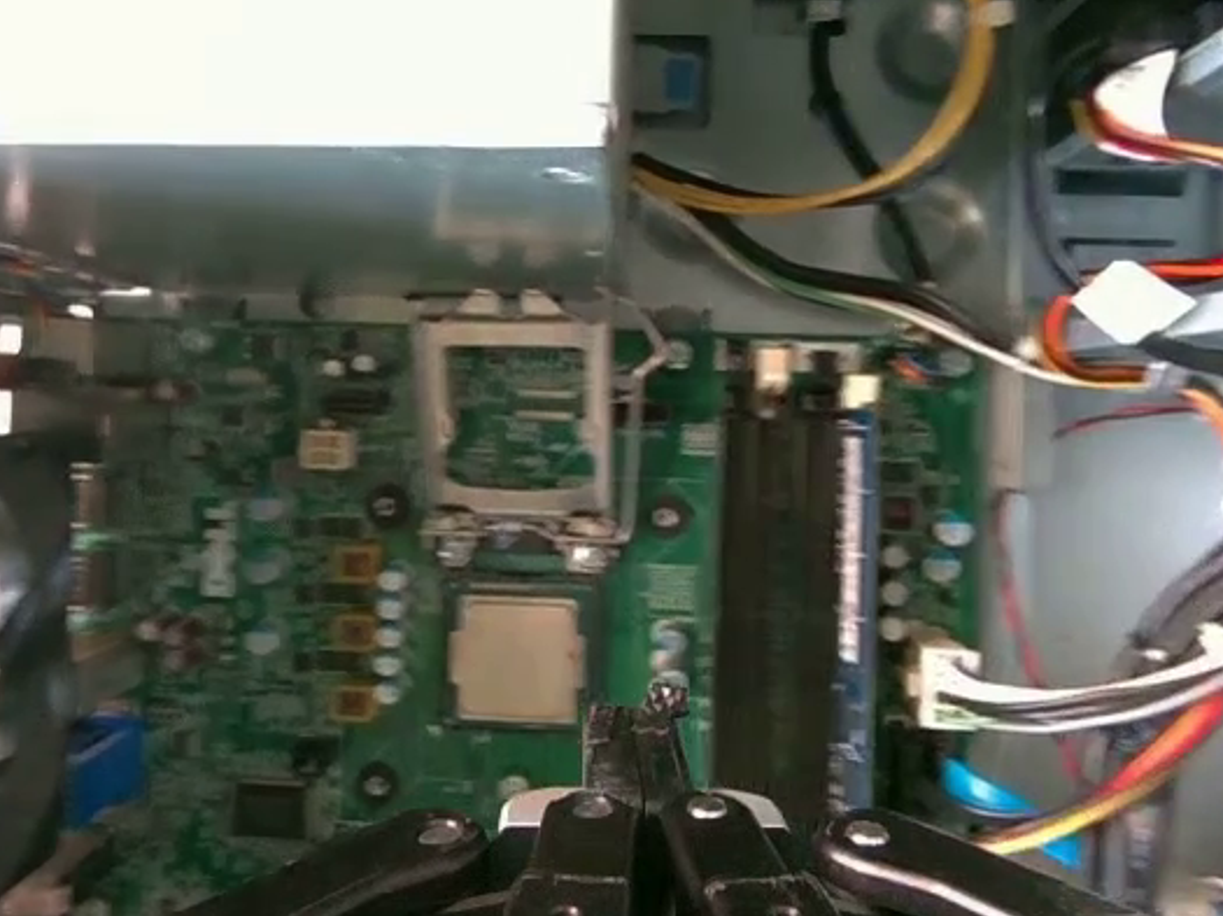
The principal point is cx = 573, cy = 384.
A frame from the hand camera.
1. Determine the vector, in inches, from the camera's origin to the cpu, with components along x right, y up, z backward.
(-0.6, -2.8, -9.4)
2. I need the 3D location of the dark metal-framed socket in the camera's coordinate frame (x right, y up, z backward). What is it in inches?
(-0.6, -0.4, -9.8)
